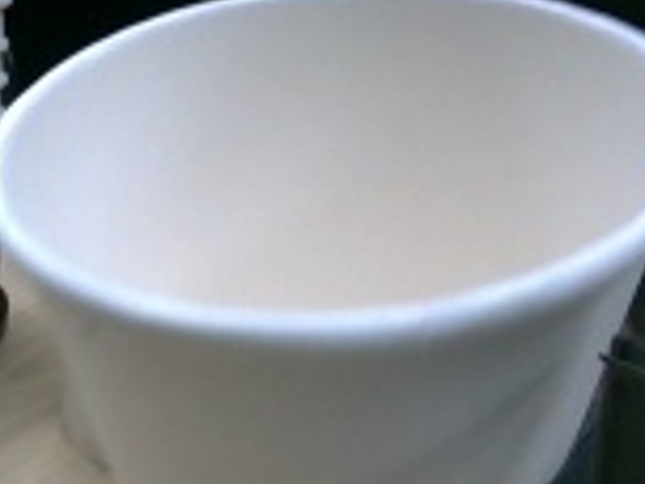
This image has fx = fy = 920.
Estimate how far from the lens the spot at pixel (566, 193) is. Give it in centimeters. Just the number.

13.2

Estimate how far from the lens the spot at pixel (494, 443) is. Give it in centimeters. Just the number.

10.0

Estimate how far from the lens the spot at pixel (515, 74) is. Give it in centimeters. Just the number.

13.9

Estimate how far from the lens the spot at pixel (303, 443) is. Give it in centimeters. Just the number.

9.2

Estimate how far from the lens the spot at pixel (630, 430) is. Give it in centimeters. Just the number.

9.1

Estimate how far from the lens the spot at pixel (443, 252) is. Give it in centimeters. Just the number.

14.7

